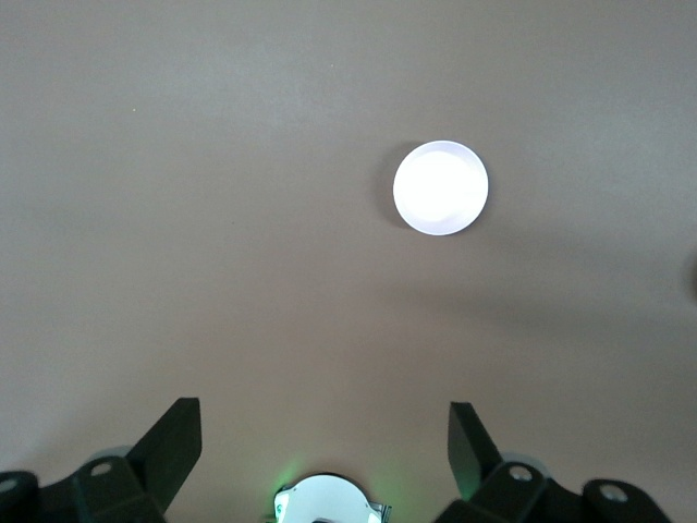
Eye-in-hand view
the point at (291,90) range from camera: 0.57 meters
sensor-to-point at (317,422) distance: 0.70 meters
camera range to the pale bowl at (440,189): 0.58 meters
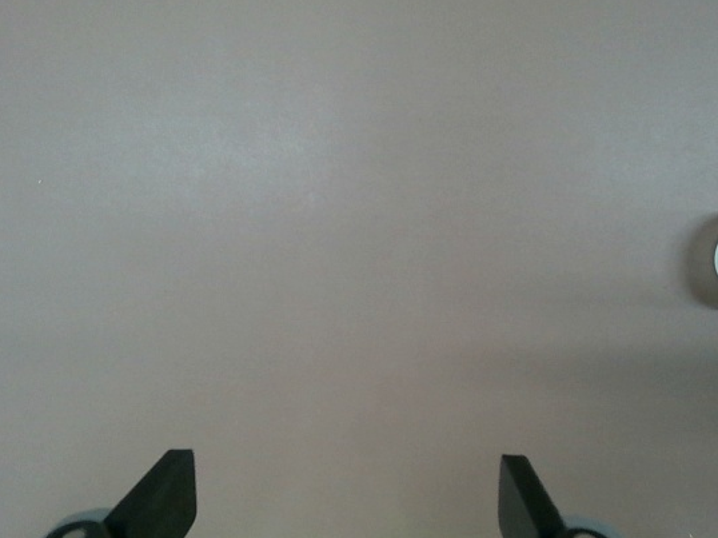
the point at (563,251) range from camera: 0.63 meters
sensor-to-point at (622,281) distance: 0.62 meters
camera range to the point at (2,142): 0.67 meters
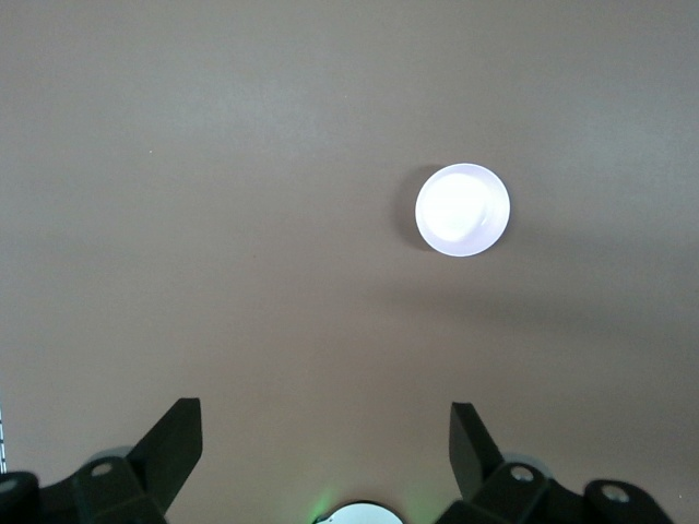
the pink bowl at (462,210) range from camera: 0.58 meters
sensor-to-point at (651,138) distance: 0.55 meters
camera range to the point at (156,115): 0.59 meters
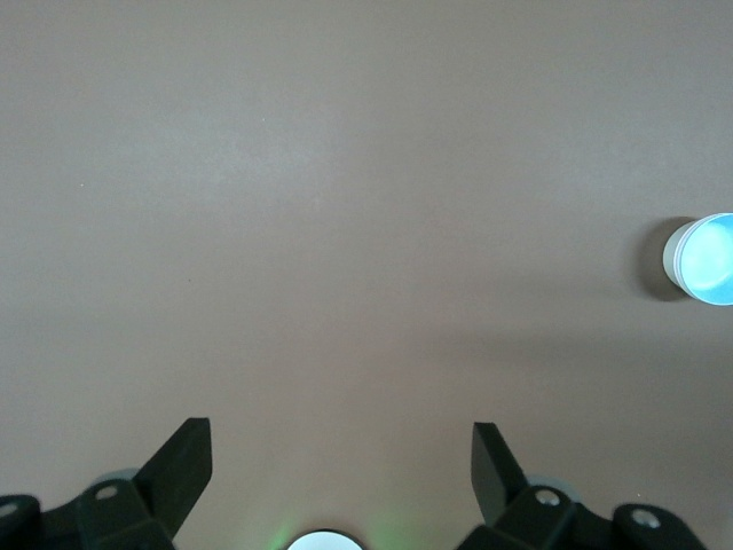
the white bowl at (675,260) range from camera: 0.59 meters
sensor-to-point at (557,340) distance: 0.65 meters
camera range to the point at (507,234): 0.63 meters
